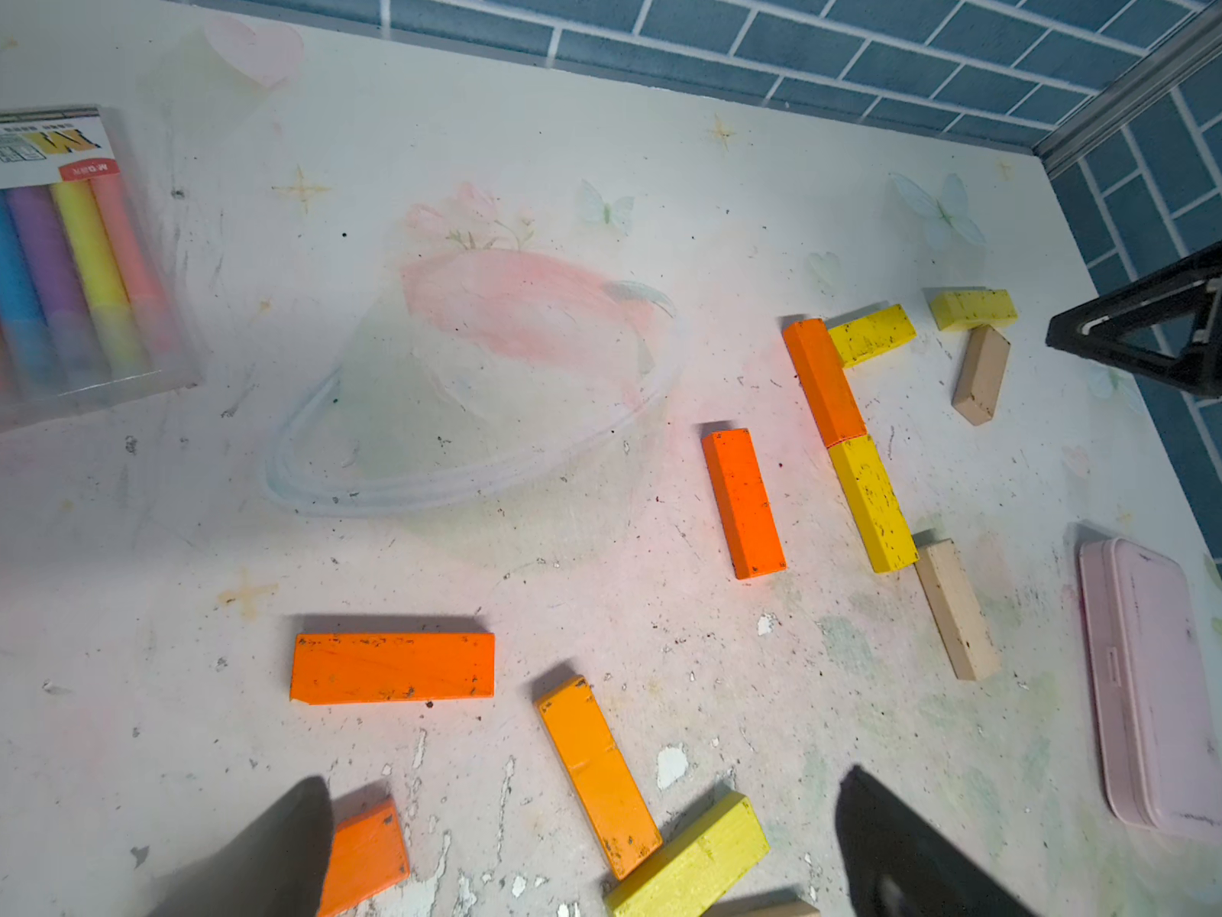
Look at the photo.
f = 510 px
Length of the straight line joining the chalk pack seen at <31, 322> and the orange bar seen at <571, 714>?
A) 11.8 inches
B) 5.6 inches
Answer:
A
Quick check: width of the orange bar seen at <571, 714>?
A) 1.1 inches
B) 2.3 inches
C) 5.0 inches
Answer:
A
